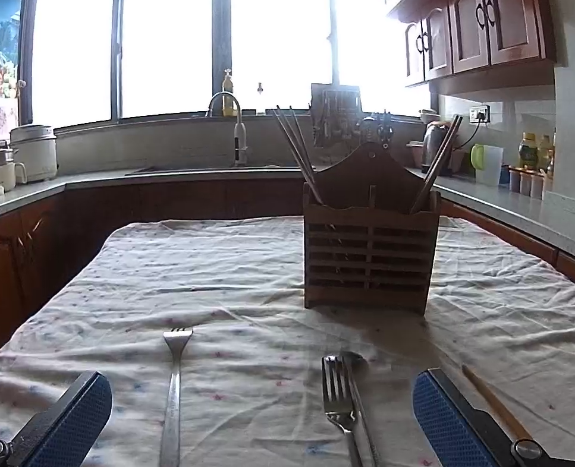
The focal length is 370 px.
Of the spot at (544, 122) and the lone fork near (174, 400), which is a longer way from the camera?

The spot at (544, 122)

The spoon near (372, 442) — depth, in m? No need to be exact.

0.21 m

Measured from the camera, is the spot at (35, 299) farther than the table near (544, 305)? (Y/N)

Y

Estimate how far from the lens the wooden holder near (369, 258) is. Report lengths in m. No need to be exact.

0.39 m

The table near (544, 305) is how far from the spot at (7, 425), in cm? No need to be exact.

60 cm

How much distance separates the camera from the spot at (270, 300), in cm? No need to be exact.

42 cm

